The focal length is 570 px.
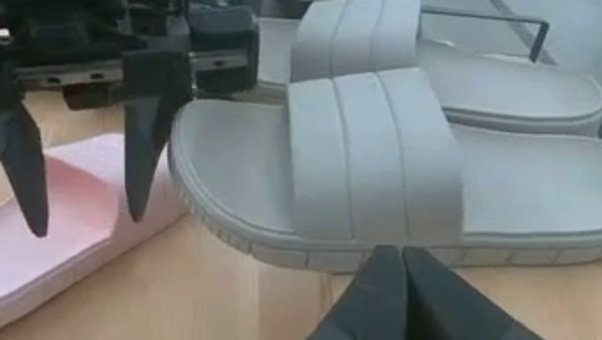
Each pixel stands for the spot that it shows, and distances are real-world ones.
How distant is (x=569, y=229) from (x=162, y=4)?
1.302 feet

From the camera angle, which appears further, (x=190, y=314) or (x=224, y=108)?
(x=190, y=314)

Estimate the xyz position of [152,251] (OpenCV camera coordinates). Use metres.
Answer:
(-0.116, 0.064, 0.458)

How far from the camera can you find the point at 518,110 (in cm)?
33.2

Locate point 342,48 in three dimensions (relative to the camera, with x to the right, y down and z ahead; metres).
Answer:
(0.025, -0.071, 0.336)

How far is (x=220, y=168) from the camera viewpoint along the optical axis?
11.10 inches

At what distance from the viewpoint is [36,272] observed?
39.4cm

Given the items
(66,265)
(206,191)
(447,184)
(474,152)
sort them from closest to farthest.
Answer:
(447,184), (206,191), (474,152), (66,265)

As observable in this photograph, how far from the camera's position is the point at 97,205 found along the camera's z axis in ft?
1.410

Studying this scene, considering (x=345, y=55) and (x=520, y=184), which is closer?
(x=520, y=184)

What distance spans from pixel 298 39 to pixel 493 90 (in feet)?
0.409

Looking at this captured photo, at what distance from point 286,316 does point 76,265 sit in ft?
0.501

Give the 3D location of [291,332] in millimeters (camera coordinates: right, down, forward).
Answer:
(-6, 117, 409)

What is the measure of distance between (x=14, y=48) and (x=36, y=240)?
18.7 cm

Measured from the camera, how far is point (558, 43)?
3009 millimetres

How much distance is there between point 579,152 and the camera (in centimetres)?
30.7

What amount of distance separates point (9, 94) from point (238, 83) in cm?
11.3

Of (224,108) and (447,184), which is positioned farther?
(224,108)

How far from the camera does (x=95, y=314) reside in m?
0.407

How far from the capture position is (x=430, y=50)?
1.244ft

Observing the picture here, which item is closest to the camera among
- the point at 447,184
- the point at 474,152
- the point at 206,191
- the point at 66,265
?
the point at 447,184

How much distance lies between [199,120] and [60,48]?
0.072 metres

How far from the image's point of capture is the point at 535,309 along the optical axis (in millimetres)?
254
